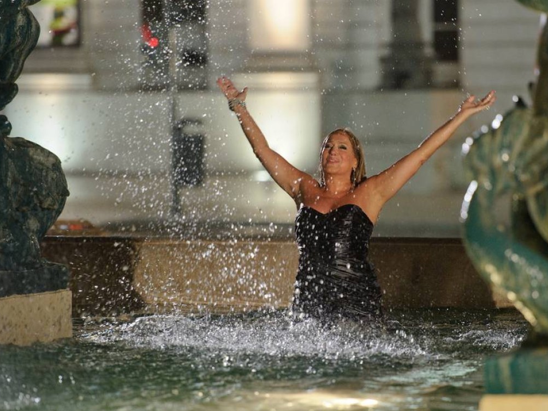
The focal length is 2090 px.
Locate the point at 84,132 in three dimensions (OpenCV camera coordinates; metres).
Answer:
(-3.45, -1.33, 37.90)

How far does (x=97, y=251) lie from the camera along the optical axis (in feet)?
44.3

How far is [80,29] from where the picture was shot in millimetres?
38676

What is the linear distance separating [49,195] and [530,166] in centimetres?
558

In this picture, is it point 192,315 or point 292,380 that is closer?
point 292,380

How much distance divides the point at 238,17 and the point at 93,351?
26589 millimetres

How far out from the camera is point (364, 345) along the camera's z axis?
10103 millimetres

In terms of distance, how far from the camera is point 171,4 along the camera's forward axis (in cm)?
3740

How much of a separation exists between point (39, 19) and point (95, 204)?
5.85m

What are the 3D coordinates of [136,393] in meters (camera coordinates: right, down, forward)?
(-0.48, 0.66, 7.28)

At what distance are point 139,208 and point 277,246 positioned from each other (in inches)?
884

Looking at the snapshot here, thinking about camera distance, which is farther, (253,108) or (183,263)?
(253,108)

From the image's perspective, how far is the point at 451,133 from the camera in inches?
455

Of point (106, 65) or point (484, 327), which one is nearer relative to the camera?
point (484, 327)

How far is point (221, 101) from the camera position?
36.4 m

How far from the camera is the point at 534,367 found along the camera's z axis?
4.95 m

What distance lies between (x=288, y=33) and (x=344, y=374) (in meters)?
26.9

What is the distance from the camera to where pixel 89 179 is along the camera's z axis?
3652 centimetres

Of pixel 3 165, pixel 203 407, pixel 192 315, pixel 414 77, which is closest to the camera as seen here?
pixel 203 407

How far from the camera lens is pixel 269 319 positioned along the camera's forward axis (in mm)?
12219

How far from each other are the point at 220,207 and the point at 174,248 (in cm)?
2071

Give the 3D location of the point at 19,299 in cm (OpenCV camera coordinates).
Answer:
(-122, 45, 997)

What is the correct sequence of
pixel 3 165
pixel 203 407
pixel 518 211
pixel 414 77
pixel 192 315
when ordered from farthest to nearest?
1. pixel 414 77
2. pixel 192 315
3. pixel 3 165
4. pixel 203 407
5. pixel 518 211
